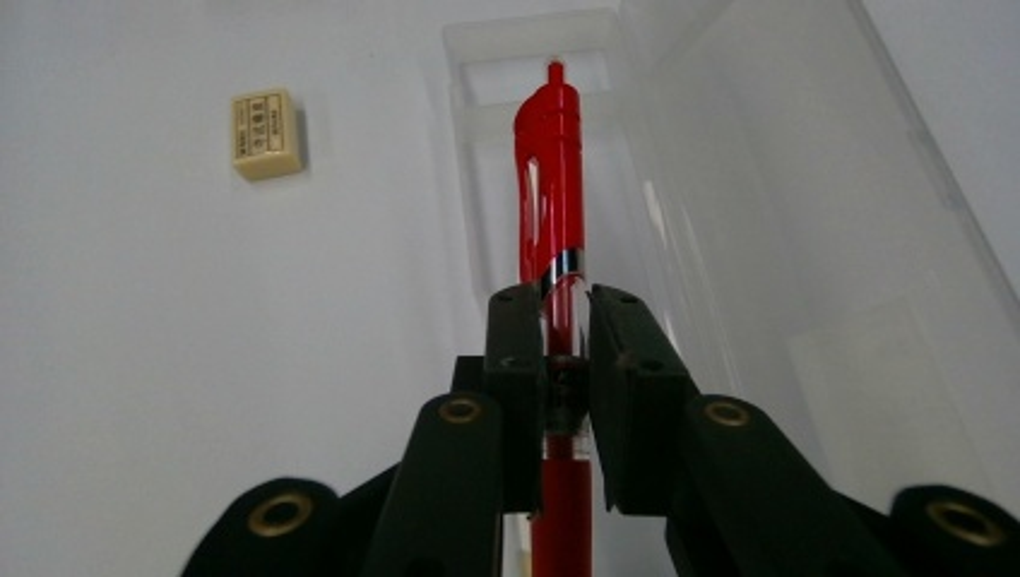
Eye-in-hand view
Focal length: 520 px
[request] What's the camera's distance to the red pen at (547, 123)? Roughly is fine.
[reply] 10 cm from the camera.
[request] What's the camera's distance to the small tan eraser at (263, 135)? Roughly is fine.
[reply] 20 cm from the camera.
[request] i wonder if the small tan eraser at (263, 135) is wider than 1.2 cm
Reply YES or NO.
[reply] YES
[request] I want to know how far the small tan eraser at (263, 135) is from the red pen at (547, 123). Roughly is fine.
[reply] They're about 14 cm apart.
